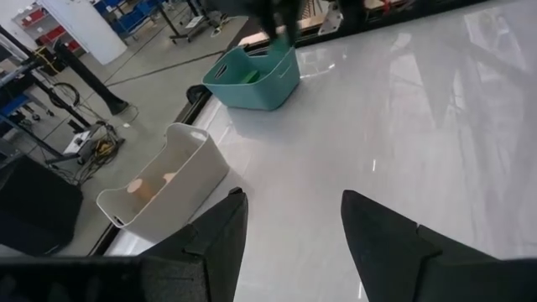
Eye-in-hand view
From the tips of the fingers, how far forward along the approach axis is the teal bin at x=256, y=88?
Answer: Approx. 435 mm.
Sideways move to line up with the teal bin at x=256, y=88, please.
Answer: Left: 40 mm.
